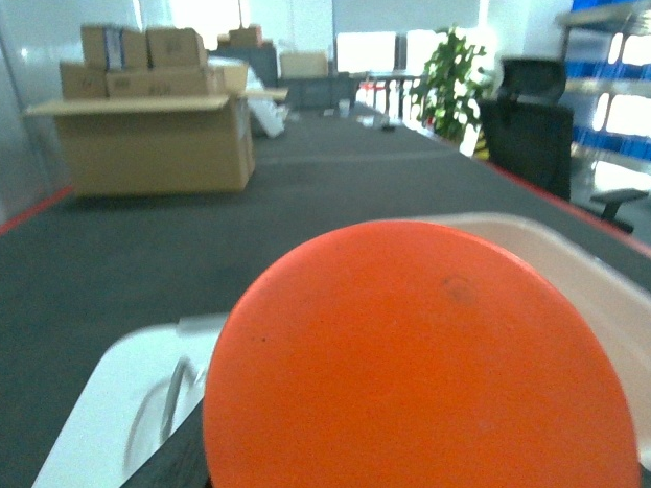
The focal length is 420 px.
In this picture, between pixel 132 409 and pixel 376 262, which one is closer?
pixel 376 262

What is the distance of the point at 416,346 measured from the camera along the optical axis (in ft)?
0.205

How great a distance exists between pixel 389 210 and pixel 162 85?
0.657 metres

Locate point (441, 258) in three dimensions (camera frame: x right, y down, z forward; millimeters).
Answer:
(19, 2, 71)

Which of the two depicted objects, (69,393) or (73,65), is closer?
(69,393)

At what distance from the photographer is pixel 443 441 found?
5.8cm

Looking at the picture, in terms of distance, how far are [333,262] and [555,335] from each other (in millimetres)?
36

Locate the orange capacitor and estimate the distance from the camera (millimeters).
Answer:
(422, 361), 62 millimeters

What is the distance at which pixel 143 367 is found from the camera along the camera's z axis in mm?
488

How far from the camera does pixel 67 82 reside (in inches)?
42.23

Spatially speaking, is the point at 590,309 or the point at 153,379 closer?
the point at 590,309

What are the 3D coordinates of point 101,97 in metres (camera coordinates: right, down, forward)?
(-0.576, -0.377, 1.093)

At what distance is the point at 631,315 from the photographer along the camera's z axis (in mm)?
331

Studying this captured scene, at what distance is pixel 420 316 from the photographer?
0.064 m

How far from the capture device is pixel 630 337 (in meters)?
0.331

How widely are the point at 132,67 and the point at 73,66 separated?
0.134m

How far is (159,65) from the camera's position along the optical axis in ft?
3.595

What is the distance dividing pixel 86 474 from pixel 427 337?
0.421 meters
